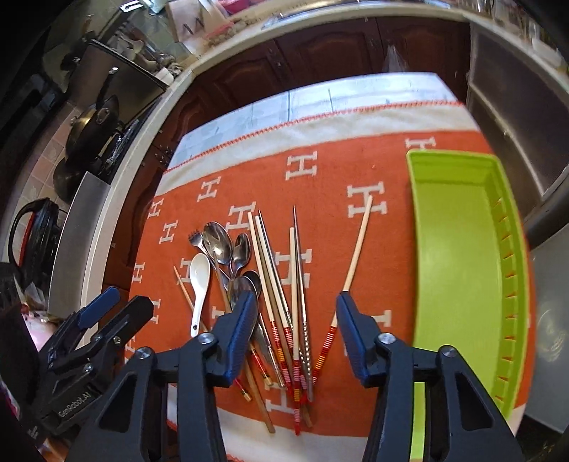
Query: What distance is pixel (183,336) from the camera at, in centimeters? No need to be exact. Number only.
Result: 28
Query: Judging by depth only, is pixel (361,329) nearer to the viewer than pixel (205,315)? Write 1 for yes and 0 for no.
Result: 1
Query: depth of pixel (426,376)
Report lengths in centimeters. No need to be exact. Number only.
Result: 7
